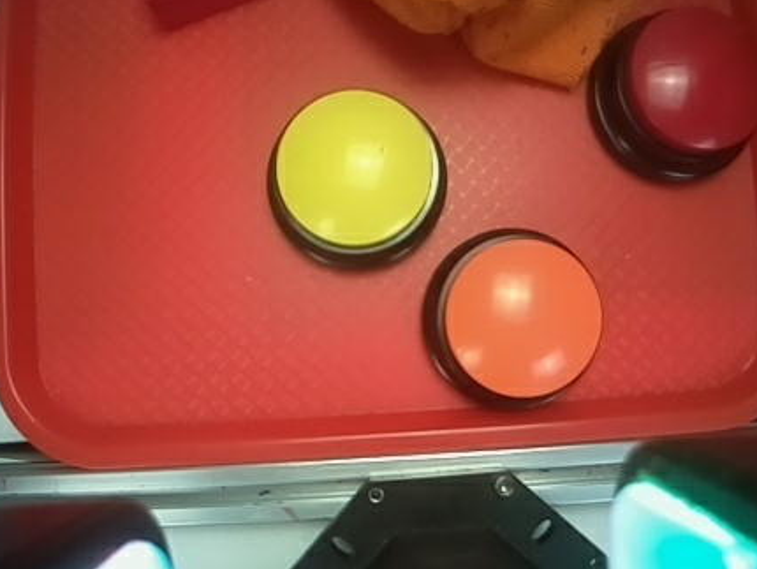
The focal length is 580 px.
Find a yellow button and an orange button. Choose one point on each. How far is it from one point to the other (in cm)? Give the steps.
Yellow button: at (358, 171), depth ≈ 25.2 cm
Orange button: at (514, 314), depth ≈ 25.4 cm
Difference in the image plane ≈ 9.2 cm
Depth difference = 25.4 - 25.2 = 0.2 cm
Straight-line distance = √(difference in the image plane² + depth difference²) = √(9.2² + 0.2²) = 9.2 cm
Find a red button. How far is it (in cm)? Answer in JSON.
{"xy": [680, 85], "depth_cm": 25.6}
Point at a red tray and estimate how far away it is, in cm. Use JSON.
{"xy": [129, 369], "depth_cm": 28.5}
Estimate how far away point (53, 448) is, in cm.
27.0
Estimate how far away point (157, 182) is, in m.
0.289
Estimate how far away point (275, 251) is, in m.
0.287
